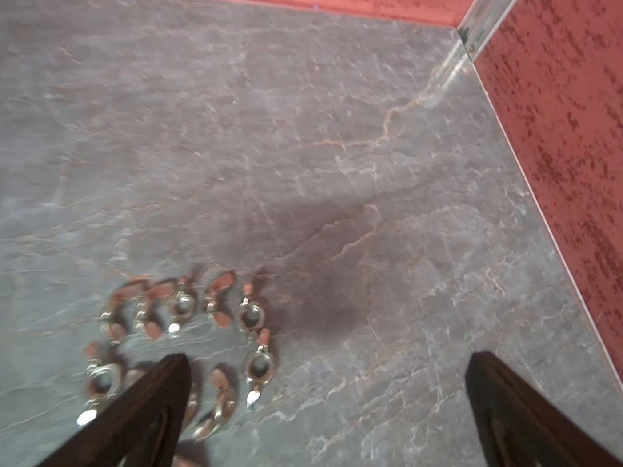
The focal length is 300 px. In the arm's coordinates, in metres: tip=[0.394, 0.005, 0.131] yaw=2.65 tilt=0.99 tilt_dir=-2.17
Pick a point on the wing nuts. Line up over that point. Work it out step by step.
Wing nuts: pixel (184, 304)
Going straight down, the gripper lands at: (295, 380)
Offset right in the image ≈ -0.077 m
Offset up in the image ≈ 0.040 m
Image right, in the arm's axes = (cos(yaw), sin(yaw)) = (cos(2.65), sin(2.65)) = (-0.882, 0.472)
Image up, in the arm's axes = (-sin(yaw), cos(yaw)) = (-0.472, -0.882)
Move = offset right × image right + offset up × image up = -0.077 × (-0.882, 0.472) + 0.040 × (-0.472, -0.882) = (0.049, -0.072) m
Goal = tip + move = (0.394, 0.005) + (0.049, -0.072) = (0.443, -0.067) m
Length of the move = √(0.049² + (-0.072)²) = 0.087 m
Lined up already (within 0.02 m)? 0.087 ≥ 0.02, so no
